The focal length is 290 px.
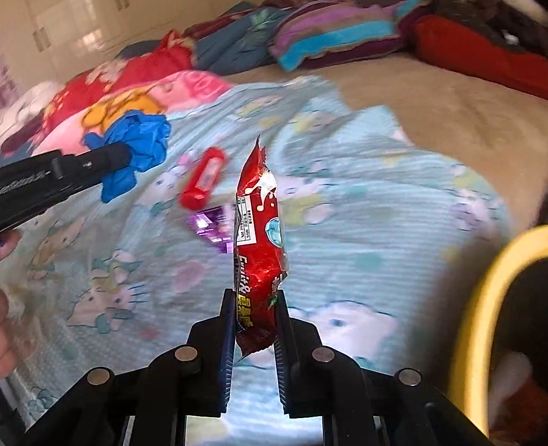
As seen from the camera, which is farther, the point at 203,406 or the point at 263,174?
the point at 263,174

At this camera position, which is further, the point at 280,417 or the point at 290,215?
the point at 290,215

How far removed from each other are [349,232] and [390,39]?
2.270 feet

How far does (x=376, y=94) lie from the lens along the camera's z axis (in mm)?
483

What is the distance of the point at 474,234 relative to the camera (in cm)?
22.6

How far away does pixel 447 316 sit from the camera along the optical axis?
0.192 meters

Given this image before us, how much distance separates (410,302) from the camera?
0.198 m

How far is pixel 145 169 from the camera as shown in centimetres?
18.3

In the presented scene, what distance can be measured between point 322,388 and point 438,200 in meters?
0.242

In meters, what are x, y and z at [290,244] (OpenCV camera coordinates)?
(0.014, 0.020, 0.257)

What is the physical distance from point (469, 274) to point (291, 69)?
589 mm

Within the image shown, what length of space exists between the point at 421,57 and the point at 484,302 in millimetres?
760

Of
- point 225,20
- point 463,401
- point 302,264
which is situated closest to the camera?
point 463,401

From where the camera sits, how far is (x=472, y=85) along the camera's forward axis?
483 mm

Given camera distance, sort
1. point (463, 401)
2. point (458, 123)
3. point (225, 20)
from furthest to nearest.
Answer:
1. point (225, 20)
2. point (458, 123)
3. point (463, 401)

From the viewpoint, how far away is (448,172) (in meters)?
0.266

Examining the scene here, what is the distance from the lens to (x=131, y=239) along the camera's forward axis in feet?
0.988

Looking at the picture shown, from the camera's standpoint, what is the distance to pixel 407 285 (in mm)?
206

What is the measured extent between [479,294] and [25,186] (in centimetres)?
26.2

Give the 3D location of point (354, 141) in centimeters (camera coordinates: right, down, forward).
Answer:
(10.0, -10.0, 33.1)

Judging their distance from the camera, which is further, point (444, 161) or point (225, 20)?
point (225, 20)

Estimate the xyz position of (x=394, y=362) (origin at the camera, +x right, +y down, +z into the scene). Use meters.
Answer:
(0.091, 0.102, 0.179)

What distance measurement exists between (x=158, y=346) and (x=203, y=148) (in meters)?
0.296
